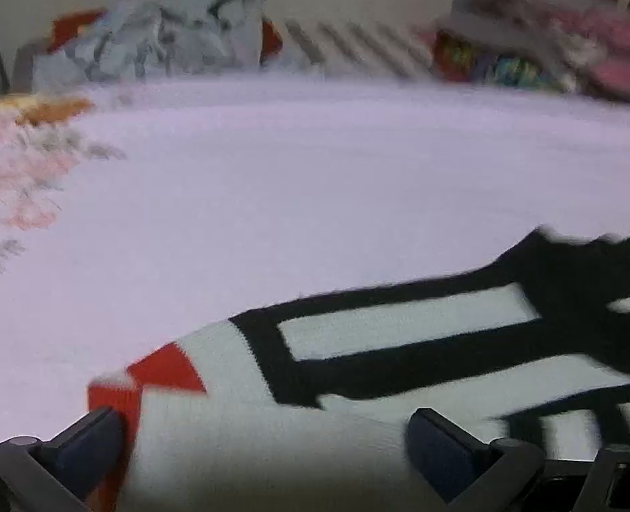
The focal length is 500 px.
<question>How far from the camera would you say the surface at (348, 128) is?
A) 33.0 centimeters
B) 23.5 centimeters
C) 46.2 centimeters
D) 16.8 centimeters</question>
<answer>A) 33.0 centimeters</answer>
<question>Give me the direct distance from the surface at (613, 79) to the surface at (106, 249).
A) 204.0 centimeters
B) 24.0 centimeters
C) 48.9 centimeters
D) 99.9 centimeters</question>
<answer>D) 99.9 centimeters</answer>
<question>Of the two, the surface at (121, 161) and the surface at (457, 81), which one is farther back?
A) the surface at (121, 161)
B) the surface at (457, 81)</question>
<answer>B) the surface at (457, 81)</answer>
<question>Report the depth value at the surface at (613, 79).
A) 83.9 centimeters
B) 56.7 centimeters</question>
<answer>A) 83.9 centimeters</answer>
